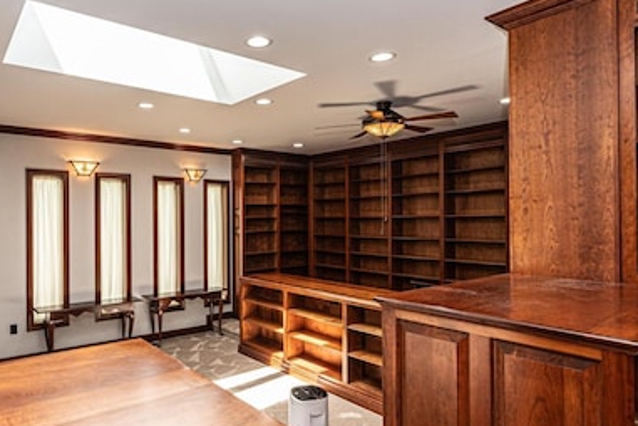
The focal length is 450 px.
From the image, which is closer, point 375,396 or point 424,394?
point 424,394

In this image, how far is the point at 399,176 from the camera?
6683 mm

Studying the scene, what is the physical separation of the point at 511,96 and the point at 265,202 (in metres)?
4.82

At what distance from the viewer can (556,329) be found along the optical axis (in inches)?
58.6

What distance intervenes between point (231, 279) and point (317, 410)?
441 cm

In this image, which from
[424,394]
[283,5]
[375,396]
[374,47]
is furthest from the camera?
[375,396]

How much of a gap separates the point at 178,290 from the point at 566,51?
5.00m

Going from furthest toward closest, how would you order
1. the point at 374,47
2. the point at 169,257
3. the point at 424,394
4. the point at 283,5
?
the point at 169,257, the point at 374,47, the point at 283,5, the point at 424,394

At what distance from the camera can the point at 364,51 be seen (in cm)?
297

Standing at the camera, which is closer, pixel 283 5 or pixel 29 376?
pixel 29 376

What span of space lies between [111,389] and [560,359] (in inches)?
51.9

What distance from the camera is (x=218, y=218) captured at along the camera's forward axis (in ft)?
21.3

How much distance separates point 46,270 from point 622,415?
5151 millimetres

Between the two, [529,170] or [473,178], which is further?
[473,178]

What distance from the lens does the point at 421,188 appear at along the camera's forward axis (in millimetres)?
6578

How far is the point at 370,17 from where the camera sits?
2.50m

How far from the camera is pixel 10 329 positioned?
14.5 ft

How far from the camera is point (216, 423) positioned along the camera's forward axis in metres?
0.99

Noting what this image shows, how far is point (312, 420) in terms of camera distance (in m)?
2.46

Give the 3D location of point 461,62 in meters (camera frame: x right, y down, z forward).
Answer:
(0.94, -1.04, 3.37)

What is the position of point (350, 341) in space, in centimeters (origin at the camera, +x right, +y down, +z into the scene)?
(23, 110, 395)

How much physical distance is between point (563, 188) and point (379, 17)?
128 cm

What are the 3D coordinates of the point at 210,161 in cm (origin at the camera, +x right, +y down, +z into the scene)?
(-162, -74, 636)
